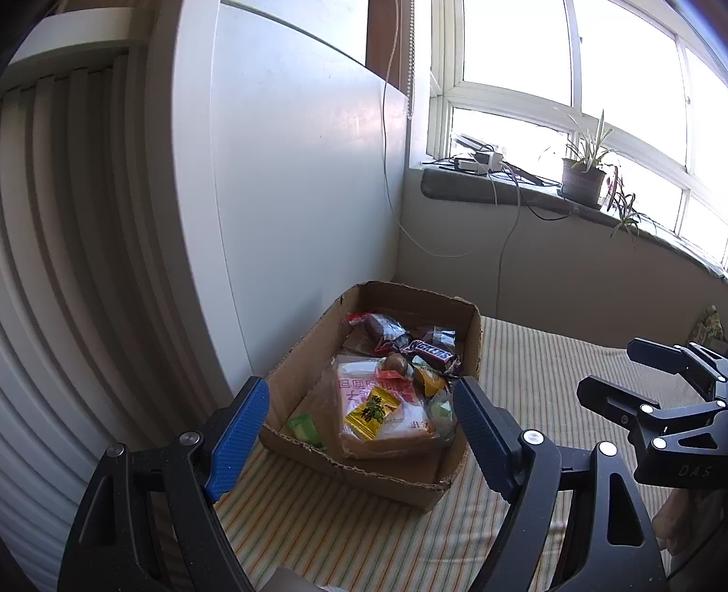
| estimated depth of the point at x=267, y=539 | 15.0 centimetres |
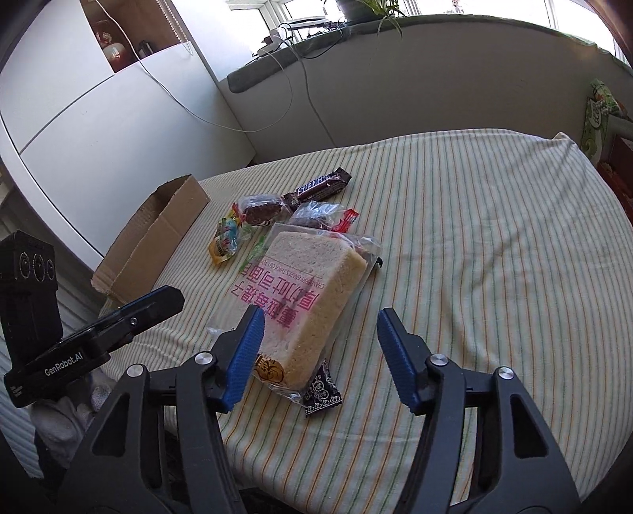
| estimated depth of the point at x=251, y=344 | 9.5 centimetres |
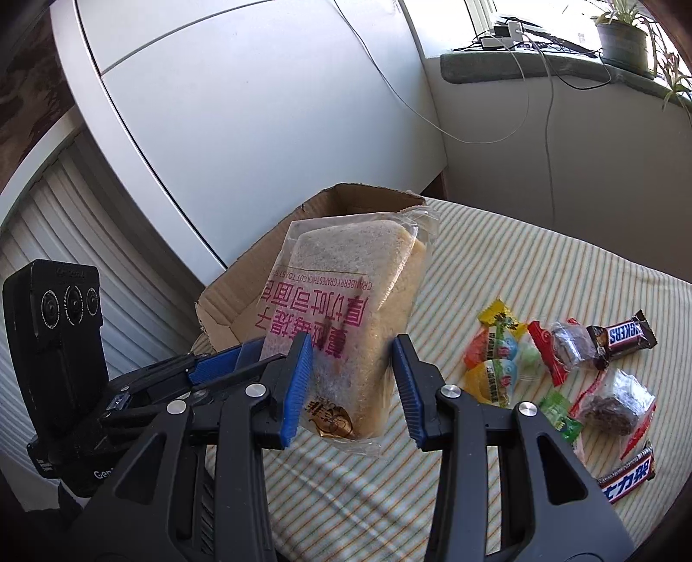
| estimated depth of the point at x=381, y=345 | 10.6 centimetres |
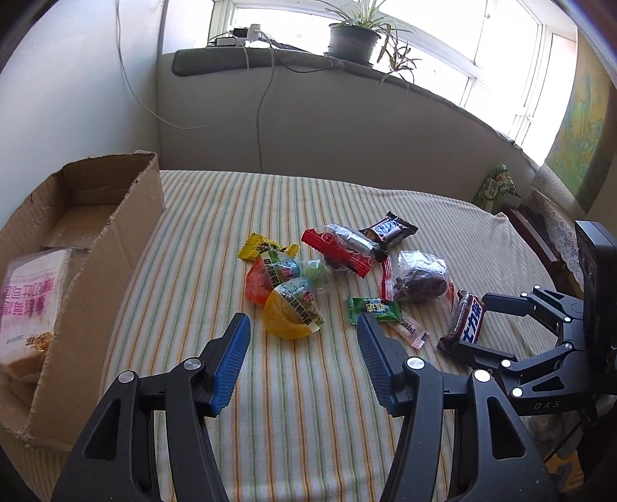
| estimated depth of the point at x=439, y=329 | 17.7 centimetres |
